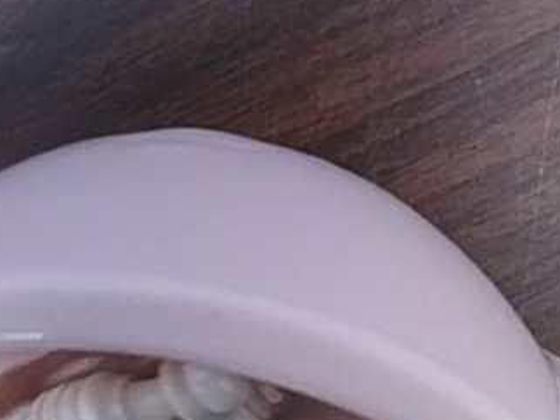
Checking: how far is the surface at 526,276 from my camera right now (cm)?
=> 10.6
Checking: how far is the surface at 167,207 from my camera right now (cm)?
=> 6.4
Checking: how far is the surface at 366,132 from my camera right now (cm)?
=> 10.3
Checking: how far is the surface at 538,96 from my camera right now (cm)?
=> 10.3
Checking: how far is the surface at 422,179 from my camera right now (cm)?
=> 10.4
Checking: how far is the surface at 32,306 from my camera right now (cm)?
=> 5.4
